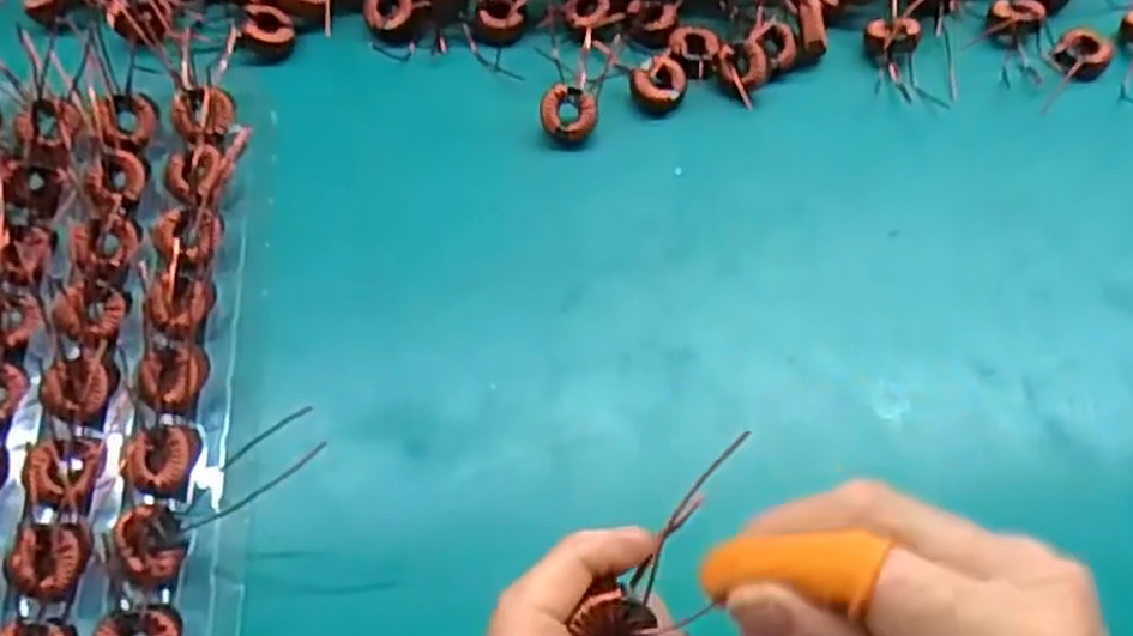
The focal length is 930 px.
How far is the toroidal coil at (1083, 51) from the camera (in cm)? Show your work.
Endpoints: (1050, 54), (1115, 54)
True span ≈ 3.4 cm
Span in pixels = 1115 - 1050 = 65 px
Depth = focal length × true span / span in pixels = 930 × 3.4 / 65 = 48.6 cm
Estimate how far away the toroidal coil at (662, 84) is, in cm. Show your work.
Endpoints: (634, 101), (684, 70)
True span ≈ 2.9 cm
Span in pixels = √((684 - 634)² + (101 - 70)²) = 59 px
Depth = focal length × true span / span in pixels = 930 × 2.9 / 59 = 45.7 cm
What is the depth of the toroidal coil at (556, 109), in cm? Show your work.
Endpoints: (568, 84), (568, 148)
True span ≈ 3.1 cm
Span in pixels = 148 - 84 = 64 px
Depth = focal length × true span / span in pixels = 930 × 3.1 / 64 = 45.0 cm
